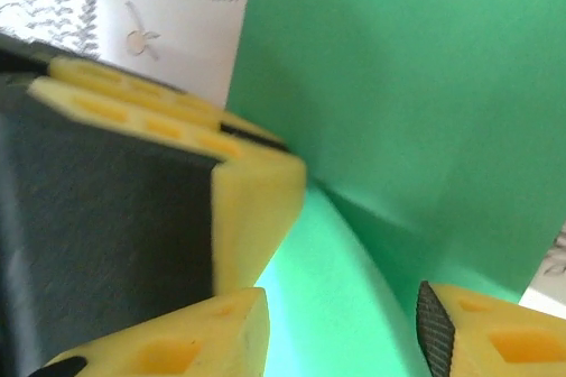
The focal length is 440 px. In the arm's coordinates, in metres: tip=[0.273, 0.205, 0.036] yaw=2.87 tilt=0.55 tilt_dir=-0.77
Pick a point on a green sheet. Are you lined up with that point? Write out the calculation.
Green sheet: at (455, 31)
Where the gripper would land: (380, 268)
Error right in the image ≈ 0.015 m
Error up in the image ≈ 0.057 m
Image right, in the arm's axes = (cos(yaw), sin(yaw)) = (cos(2.87), sin(2.87)) = (-0.963, 0.268)
Image up, in the arm's axes = (-sin(yaw), cos(yaw)) = (-0.268, -0.963)
Move = error right × image right + error up × image up = 0.015 × (-0.963, 0.268) + 0.057 × (-0.268, -0.963) = (-0.030, -0.051) m
Target = tip + move = (0.273, 0.205) + (-0.030, -0.051) = (0.243, 0.154) m
Distance to move = √((-0.030)² + (-0.051)²) = 0.059 m
Lined up (within 0.02 m)? 0.059 ≥ 0.02, so no
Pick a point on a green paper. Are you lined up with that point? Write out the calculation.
Green paper: at (343, 350)
Where the gripper would land: (380, 268)
Error right in the image ≈ -0.008 m
Error up in the image ≈ -0.023 m
Image right, in the arm's axes = (cos(yaw), sin(yaw)) = (cos(2.87), sin(2.87)) = (-0.963, 0.268)
Image up, in the arm's axes = (-sin(yaw), cos(yaw)) = (-0.268, -0.963)
Move = error right × image right + error up × image up = -0.008 × (-0.963, 0.268) + (-0.023) × (-0.268, -0.963) = (0.014, 0.020) m
Target = tip + move = (0.273, 0.205) + (0.014, 0.020) = (0.287, 0.225) m
Distance to move = √(0.014² + 0.020²) = 0.024 m
Lined up (within 0.02 m)? 0.024 ≥ 0.02, so no
